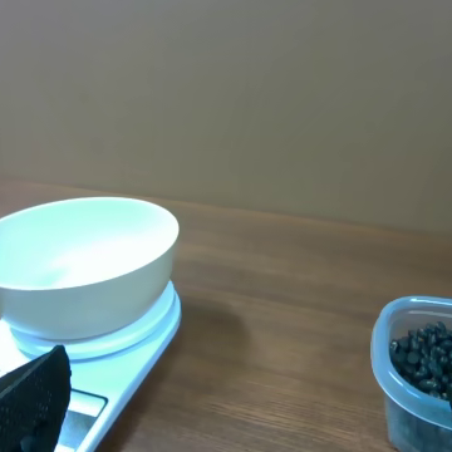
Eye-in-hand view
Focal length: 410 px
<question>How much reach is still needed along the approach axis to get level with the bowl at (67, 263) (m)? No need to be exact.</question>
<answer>Estimated 0.28m.</answer>
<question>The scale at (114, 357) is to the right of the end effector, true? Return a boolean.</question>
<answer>False</answer>
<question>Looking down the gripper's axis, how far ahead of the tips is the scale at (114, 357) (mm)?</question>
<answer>Around 178mm to go.</answer>
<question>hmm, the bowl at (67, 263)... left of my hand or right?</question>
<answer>Left!</answer>
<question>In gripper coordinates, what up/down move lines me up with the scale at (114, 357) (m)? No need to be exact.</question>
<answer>It's 0.16m down in the gripper's frame.</answer>
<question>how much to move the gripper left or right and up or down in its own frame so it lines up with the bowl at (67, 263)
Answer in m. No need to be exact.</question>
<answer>Shift 0.20m left and 0.13m down.</answer>
